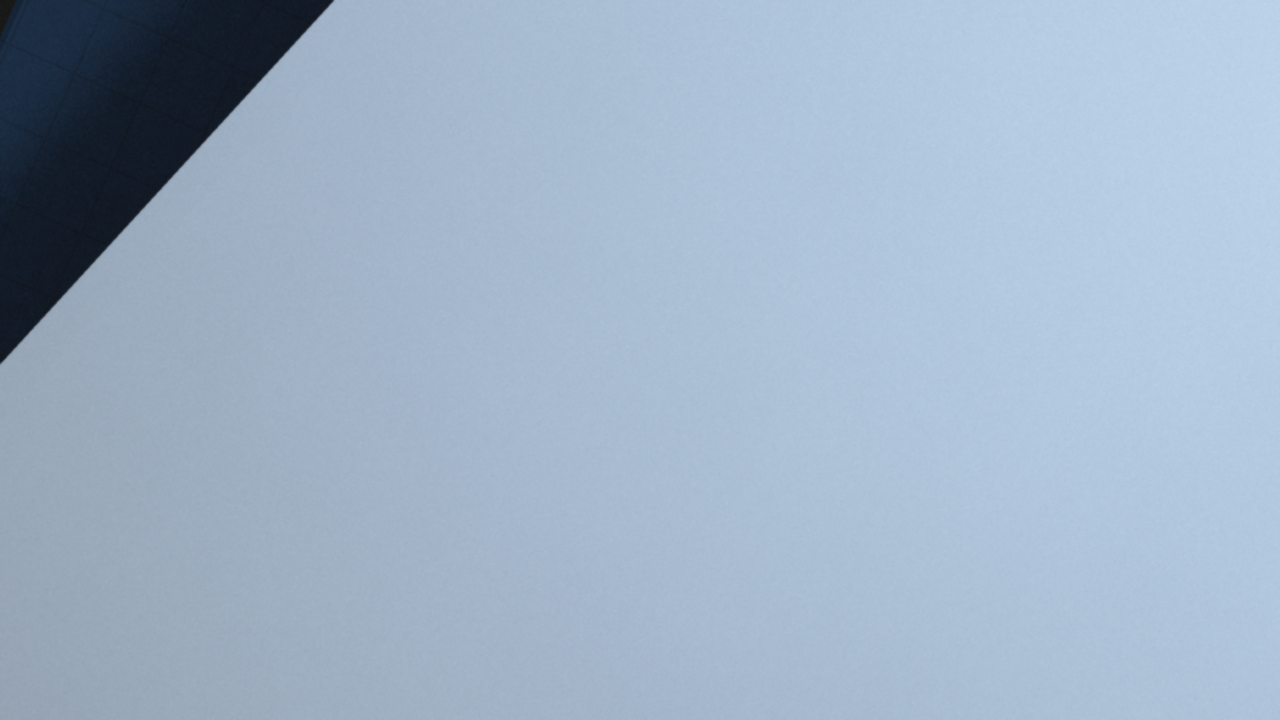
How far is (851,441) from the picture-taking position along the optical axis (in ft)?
1.06

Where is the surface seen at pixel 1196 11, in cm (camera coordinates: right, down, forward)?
(5.9, -3.7, 32.2)

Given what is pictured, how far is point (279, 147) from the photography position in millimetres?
323

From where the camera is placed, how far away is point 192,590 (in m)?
0.32

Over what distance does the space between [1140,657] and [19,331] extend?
0.49m

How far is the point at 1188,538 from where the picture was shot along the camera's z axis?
32.4cm

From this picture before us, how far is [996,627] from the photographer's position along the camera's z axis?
32.5 cm

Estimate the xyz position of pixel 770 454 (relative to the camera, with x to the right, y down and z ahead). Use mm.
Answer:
(14, 10, 324)

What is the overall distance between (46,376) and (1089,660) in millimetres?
115

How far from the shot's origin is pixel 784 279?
1.061ft

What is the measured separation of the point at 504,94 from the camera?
1.058ft

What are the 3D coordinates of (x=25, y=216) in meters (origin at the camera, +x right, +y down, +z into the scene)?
(-0.154, -0.036, 0.763)

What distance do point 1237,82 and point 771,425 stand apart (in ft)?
0.20

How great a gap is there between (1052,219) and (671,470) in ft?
0.16

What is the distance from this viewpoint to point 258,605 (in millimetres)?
324

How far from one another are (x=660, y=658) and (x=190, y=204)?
0.228 ft

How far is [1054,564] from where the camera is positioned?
32.4 cm

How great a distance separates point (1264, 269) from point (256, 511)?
11.0 centimetres
